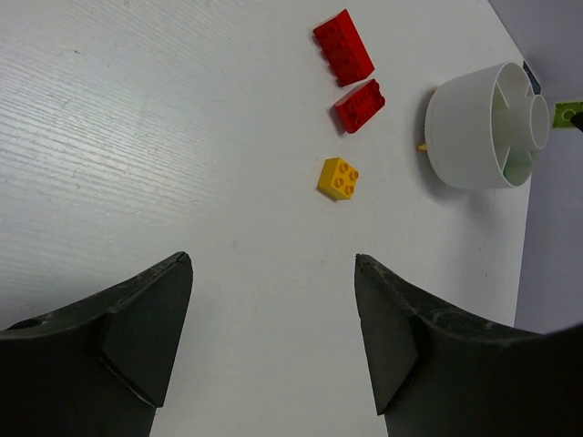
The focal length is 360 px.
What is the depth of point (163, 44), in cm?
25.8
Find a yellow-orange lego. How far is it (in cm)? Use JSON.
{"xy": [339, 177], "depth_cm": 34.7}
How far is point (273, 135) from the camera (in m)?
0.321
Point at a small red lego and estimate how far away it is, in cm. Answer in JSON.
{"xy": [337, 35], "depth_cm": 33.5}
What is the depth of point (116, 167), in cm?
24.1
